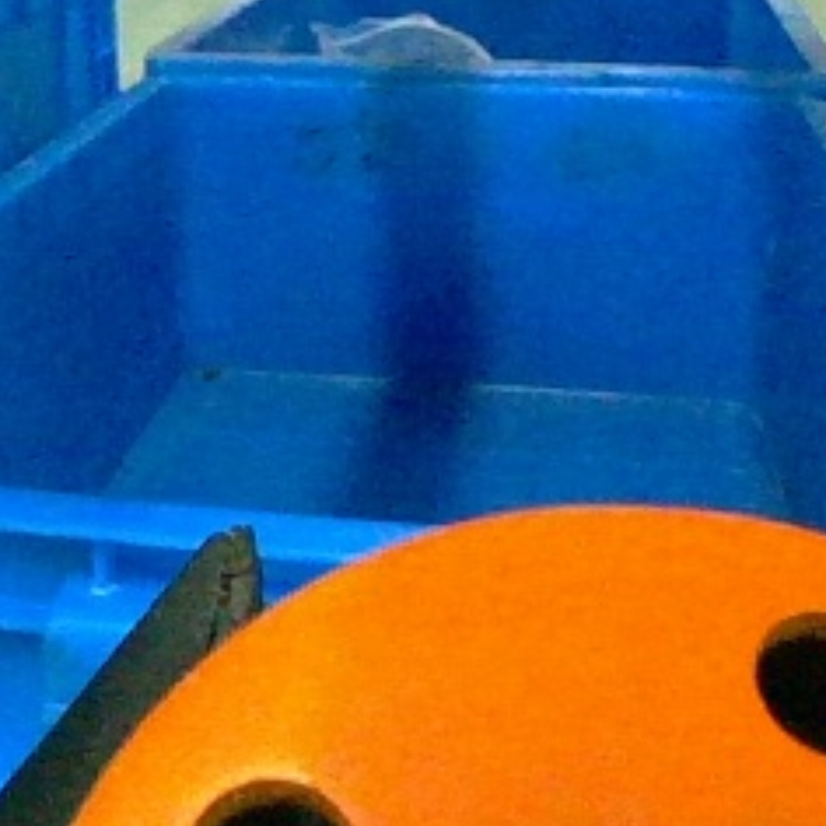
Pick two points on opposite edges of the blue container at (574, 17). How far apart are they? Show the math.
True size: about 34.1 cm
Edges: (235, 4), (808, 27)
Apparent size = sqrt((808 - 235)^2 + (27 - 4)^2) = 573 px
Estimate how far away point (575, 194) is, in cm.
67.7
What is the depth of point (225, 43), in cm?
80.5
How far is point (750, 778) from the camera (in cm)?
6.6
